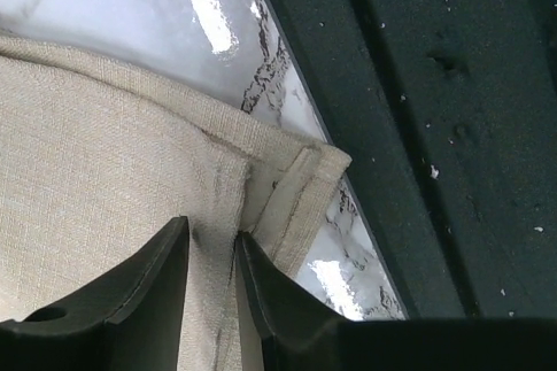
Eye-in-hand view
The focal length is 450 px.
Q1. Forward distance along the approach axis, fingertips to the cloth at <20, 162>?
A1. 0.038 m

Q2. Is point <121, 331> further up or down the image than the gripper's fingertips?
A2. Down

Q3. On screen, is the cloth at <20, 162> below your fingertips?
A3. No

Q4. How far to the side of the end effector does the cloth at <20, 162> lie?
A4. Left: 0.073 m

